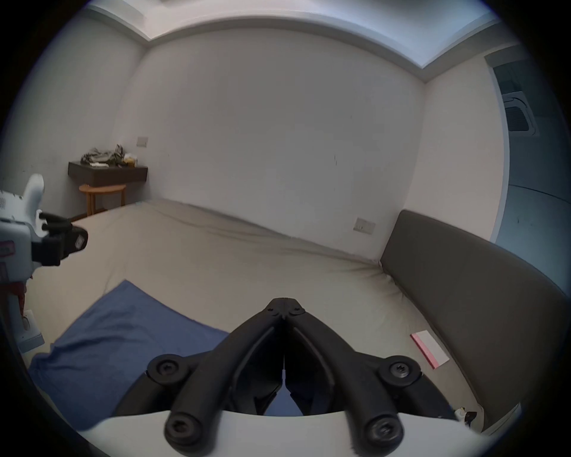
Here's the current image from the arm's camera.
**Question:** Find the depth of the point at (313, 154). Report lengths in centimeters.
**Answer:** Approx. 112.8 centimeters

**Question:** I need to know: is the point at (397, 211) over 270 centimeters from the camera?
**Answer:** No

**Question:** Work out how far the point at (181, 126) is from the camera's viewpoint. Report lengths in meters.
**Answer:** Approx. 1.089 meters

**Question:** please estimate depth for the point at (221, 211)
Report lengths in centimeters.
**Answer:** Approx. 127.5 centimeters

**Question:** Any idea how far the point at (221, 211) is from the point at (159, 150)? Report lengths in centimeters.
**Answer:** Approx. 87.3 centimeters

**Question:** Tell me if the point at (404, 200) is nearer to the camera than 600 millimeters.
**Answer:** No

